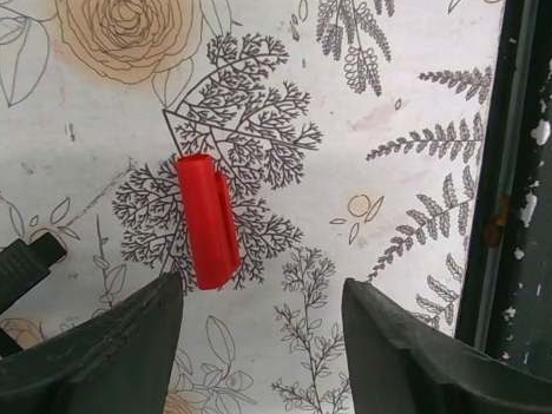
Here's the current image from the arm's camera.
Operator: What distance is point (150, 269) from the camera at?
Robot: The distance from the camera to point (150, 269) is 16.9 cm.
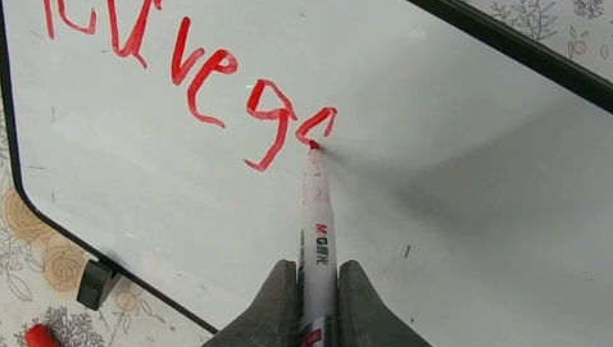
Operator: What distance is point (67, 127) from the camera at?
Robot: The distance from the camera to point (67, 127) is 24.8 cm.
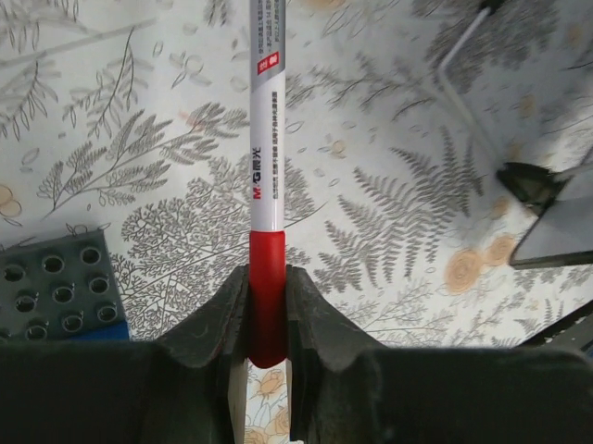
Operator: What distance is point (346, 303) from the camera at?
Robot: The distance from the camera to point (346, 303) is 27.8 cm.
